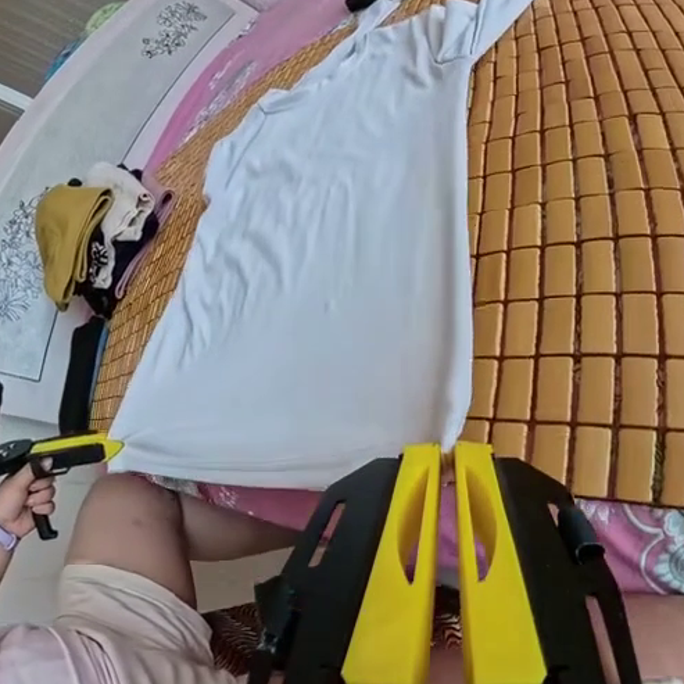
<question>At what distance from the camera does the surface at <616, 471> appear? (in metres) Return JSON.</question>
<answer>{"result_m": 0.164}</answer>
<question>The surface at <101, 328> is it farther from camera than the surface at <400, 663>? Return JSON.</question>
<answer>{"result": true}</answer>
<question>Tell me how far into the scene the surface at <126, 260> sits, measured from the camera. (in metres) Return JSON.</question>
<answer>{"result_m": 0.852}</answer>
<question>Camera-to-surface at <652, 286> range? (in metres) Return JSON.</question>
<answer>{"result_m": 0.186}</answer>
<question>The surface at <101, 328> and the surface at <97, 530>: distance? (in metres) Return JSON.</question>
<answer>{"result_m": 0.553}</answer>
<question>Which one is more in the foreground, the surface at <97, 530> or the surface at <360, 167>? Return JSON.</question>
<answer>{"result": "surface at <360, 167>"}</answer>
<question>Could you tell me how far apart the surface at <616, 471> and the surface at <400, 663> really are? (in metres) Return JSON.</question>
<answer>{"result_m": 0.181}</answer>
